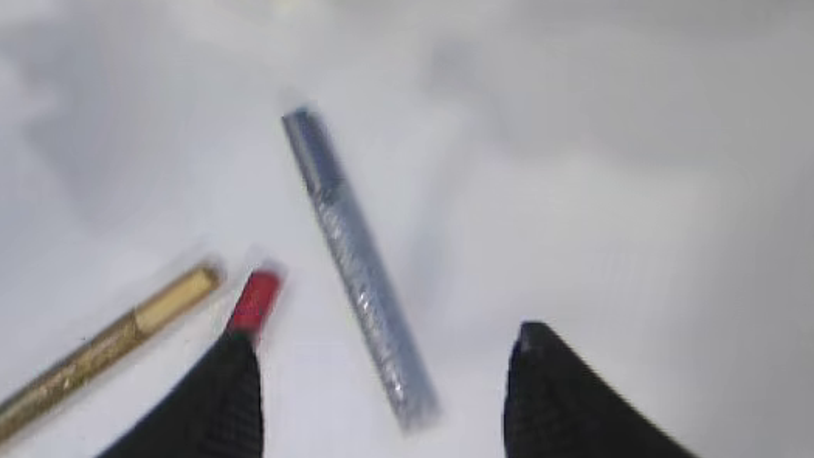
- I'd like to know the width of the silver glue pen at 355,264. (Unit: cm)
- 1.7 centimetres
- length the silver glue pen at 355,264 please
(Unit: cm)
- 13.0 centimetres
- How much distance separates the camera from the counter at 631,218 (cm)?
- 28.3 centimetres
